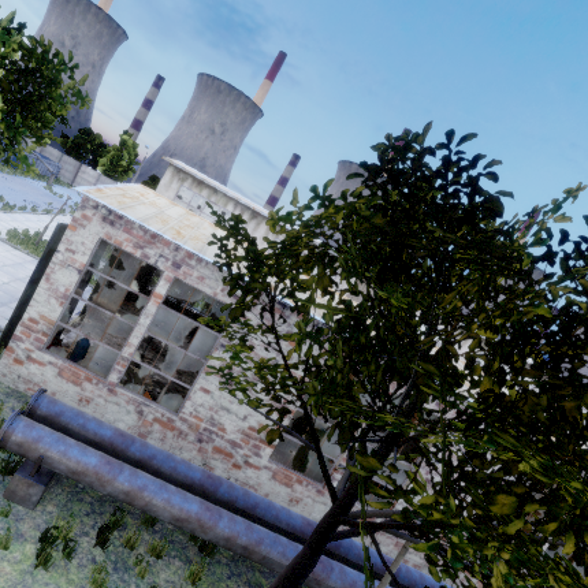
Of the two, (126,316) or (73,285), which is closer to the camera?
(73,285)

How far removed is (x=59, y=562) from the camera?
22.1 ft

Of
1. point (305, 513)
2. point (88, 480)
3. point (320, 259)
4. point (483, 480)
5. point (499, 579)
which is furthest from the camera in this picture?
point (305, 513)

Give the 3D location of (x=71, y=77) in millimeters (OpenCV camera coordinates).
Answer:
(-3991, -3884, 7326)

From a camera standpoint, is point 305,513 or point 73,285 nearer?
point 73,285

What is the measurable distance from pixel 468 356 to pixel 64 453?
21.7ft

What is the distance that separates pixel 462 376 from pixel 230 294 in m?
3.23

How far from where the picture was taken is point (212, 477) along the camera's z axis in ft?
29.5

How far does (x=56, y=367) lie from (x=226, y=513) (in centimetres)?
544

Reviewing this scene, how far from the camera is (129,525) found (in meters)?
8.29

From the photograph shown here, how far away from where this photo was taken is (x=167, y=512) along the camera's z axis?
7660mm

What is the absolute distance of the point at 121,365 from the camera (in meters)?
10.4

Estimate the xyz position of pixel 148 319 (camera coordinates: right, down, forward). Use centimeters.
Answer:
(-358, 60, 1035)

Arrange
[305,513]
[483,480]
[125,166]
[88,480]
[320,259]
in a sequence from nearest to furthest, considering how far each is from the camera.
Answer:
1. [320,259]
2. [483,480]
3. [88,480]
4. [305,513]
5. [125,166]

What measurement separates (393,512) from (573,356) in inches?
131

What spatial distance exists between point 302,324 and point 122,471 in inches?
194

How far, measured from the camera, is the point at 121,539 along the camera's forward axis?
308 inches

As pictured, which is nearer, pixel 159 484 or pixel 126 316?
pixel 159 484

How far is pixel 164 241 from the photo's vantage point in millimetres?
10117

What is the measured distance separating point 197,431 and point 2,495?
4.61 metres

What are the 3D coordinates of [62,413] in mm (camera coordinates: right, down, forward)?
(-4538, 2324, 8162)

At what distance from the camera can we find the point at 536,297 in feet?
11.3

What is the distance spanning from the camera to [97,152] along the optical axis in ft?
207
